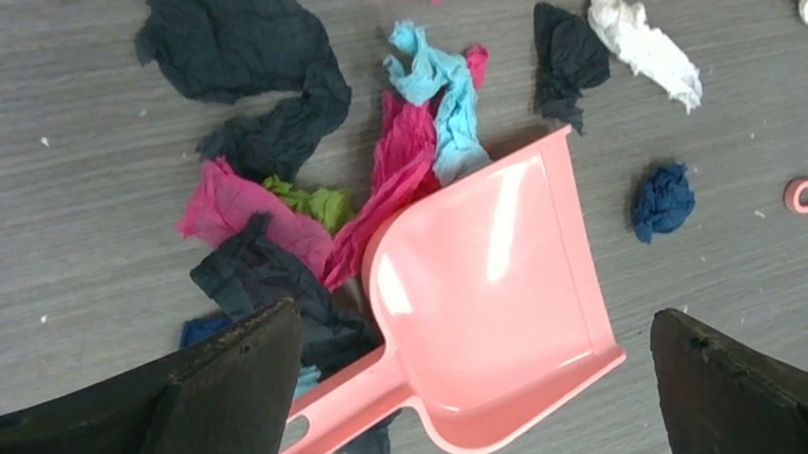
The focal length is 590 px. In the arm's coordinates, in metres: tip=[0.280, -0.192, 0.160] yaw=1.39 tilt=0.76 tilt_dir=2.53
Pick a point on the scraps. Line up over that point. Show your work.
Scraps: at (419, 146)
Going straight down, the gripper lands at: (381, 242)
Offset right in the picture ~ 0.021 m
Offset up in the picture ~ 0.039 m
Picture right, in the arm's axes = (cos(yaw), sin(yaw)) = (cos(1.39), sin(1.39)) = (0.180, 0.984)
Picture up, in the arm's axes = (-sin(yaw), cos(yaw)) = (-0.984, 0.180)
Move = offset right * picture right + offset up * picture up = 0.021 * (0.180, 0.984) + 0.039 * (-0.984, 0.180) = (-0.035, 0.028) m
Goal = tip + move = (0.280, -0.192) + (-0.035, 0.028) = (0.245, -0.164) m
Distance to move = sqrt((-0.035)**2 + 0.028**2) = 0.045 m
Lined up already (within 0.02 m)? 0.045 >= 0.02, so no
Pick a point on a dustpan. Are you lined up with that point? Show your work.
Dustpan: at (493, 312)
Going straight down, the gripper lands at: (381, 242)
Offset right in the picture ~ 0.066 m
Offset up in the picture ~ -0.048 m
Picture right, in the arm's axes = (cos(yaw), sin(yaw)) = (cos(1.39), sin(1.39)) = (0.180, 0.984)
Picture up, in the arm's axes = (-sin(yaw), cos(yaw)) = (-0.984, 0.180)
Move = offset right * picture right + offset up * picture up = 0.066 * (0.180, 0.984) + (-0.048) * (-0.984, 0.180) = (0.059, 0.056) m
Goal = tip + move = (0.280, -0.192) + (0.059, 0.056) = (0.339, -0.136) m
Distance to move = sqrt(0.059**2 + 0.056**2) = 0.081 m
Lined up (within 0.02 m)? 0.081 >= 0.02, so no
